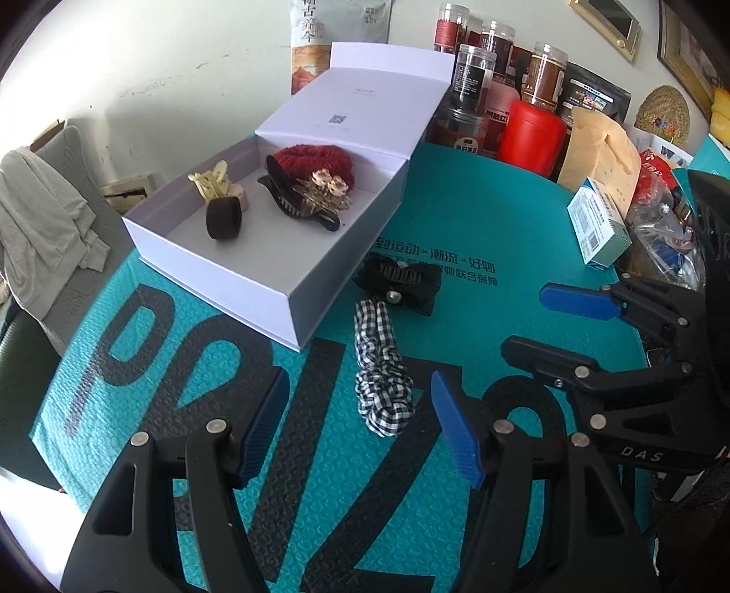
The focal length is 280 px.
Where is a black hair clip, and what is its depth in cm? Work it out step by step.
Position in the image: (414, 285)
Endpoints: (362, 267), (437, 292)
Size in pixels = √((437 − 362)² + (292 − 267)²) = 79 px
Real size ≈ 6.8 cm
Distance from the camera = focal length × real size / size in pixels = 280 × 6.8 / 79 = 24.1 cm
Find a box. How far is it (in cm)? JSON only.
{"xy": [277, 278], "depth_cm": 27.0}
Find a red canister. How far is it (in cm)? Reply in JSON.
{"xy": [533, 137], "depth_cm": 35.7}
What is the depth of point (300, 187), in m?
0.31
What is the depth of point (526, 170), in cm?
40.5
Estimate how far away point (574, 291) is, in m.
0.13
